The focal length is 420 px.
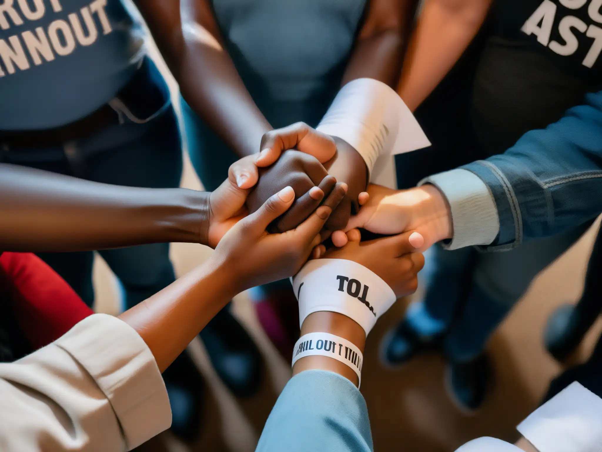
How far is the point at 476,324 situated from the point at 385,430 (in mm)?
326

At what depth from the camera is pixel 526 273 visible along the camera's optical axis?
856mm

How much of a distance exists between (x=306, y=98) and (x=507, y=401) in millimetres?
845

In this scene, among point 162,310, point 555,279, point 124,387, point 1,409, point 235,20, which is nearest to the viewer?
point 1,409

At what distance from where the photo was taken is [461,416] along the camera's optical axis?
0.97 m

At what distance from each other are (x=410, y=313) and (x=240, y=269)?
0.70 metres

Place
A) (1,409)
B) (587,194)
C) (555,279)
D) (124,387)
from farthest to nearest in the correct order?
(555,279), (587,194), (124,387), (1,409)

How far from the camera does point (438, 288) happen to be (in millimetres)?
1072

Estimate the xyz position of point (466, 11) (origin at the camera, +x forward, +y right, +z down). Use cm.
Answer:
(68, 27, -35)

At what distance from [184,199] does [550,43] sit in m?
0.61

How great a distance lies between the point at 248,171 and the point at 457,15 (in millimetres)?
438

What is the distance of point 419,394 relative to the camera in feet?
3.33

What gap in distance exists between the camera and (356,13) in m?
0.74

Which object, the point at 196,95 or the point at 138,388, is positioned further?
the point at 196,95

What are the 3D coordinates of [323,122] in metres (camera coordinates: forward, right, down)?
(0.74, 0.04, -0.18)

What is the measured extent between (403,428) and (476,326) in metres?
0.29

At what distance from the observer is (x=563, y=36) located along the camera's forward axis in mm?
612

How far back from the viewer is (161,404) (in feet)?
1.55

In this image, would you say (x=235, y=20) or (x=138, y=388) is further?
(x=235, y=20)

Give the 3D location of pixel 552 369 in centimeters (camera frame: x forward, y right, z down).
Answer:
(105, 63, 36)

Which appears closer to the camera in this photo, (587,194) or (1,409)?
(1,409)

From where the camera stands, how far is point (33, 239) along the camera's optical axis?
0.61 m

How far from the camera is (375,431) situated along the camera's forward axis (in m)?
0.95
